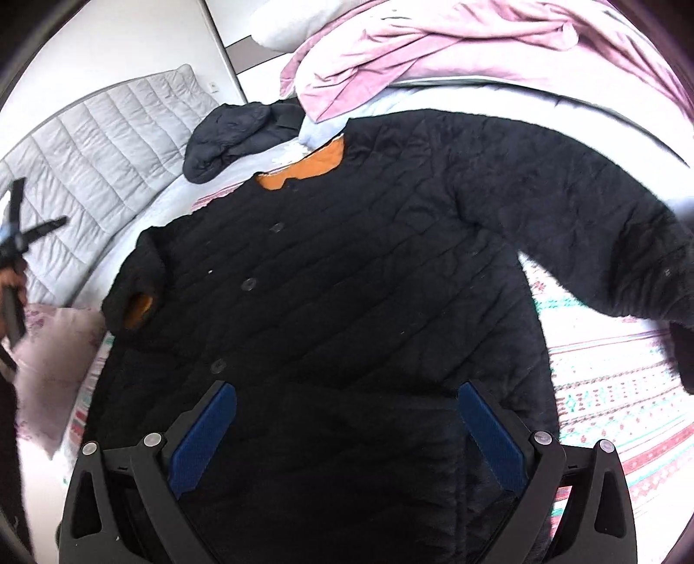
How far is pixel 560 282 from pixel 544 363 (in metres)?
0.096

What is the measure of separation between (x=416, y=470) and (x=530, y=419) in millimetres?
87

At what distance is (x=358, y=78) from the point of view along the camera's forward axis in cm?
27.1

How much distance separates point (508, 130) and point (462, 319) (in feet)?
0.798

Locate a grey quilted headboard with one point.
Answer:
(99,152)

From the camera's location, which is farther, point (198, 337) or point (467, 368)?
point (198, 337)

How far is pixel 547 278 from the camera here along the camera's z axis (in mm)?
220

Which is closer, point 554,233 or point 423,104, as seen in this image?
point 554,233

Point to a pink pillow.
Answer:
(56, 347)

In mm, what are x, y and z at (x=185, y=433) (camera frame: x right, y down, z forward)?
(-53, 43, 67)

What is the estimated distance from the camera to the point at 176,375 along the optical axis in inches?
8.37

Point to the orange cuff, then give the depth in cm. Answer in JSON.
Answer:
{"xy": [141, 310], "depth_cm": 29.2}

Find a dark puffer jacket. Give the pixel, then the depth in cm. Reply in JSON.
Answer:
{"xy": [234, 133], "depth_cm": 63.2}

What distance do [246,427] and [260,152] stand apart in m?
0.761

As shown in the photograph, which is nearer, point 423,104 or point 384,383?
point 384,383

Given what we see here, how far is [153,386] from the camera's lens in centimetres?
20.7

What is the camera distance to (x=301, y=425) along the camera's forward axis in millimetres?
166

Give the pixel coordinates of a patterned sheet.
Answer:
(607, 398)

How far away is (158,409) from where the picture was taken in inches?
7.41

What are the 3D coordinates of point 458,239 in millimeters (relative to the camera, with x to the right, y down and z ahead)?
(112, -62, 251)

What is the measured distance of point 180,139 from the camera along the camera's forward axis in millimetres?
867

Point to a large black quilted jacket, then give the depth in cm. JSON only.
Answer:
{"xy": [355, 278], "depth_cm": 24.7}

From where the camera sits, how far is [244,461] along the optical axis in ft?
0.500
